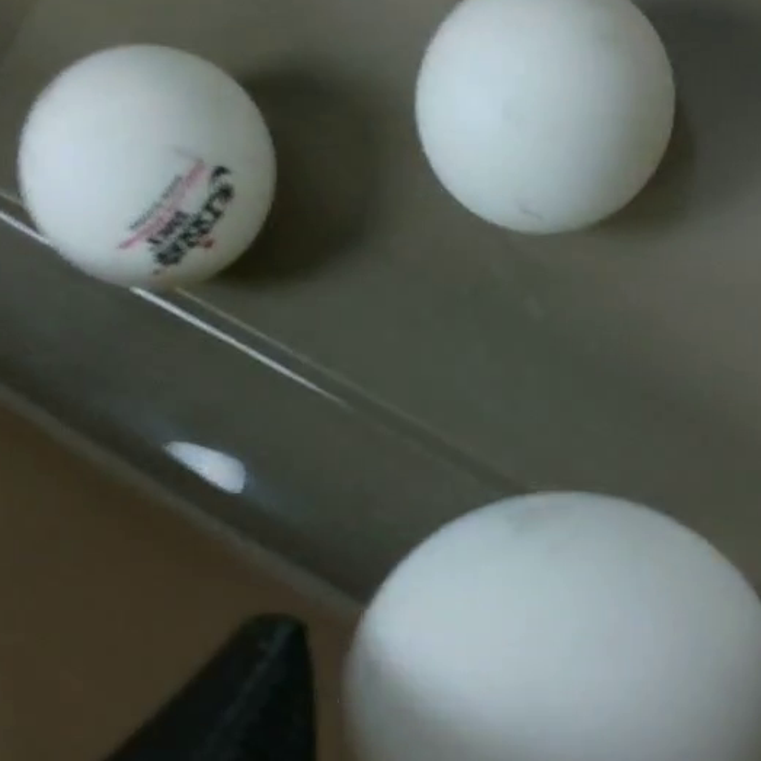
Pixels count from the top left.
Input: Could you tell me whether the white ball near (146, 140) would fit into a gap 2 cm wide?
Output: no
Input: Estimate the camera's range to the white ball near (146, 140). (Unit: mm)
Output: 206 mm
